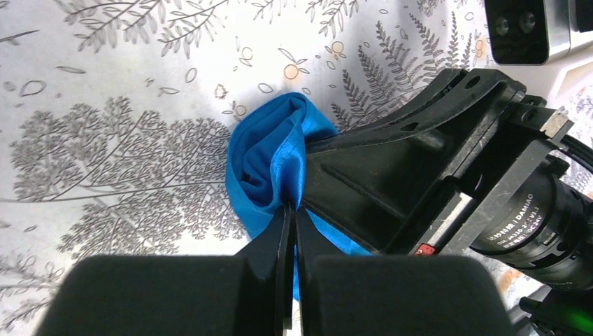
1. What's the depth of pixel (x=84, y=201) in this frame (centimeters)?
13.3 cm.
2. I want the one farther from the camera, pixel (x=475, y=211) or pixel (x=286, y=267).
Pixel (x=475, y=211).
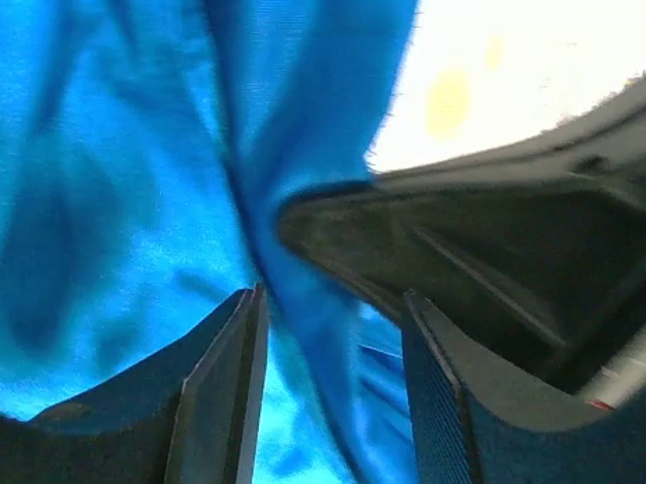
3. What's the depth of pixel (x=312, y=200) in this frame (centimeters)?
15.7 cm.
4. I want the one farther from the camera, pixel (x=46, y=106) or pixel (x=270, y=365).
Pixel (x=270, y=365).
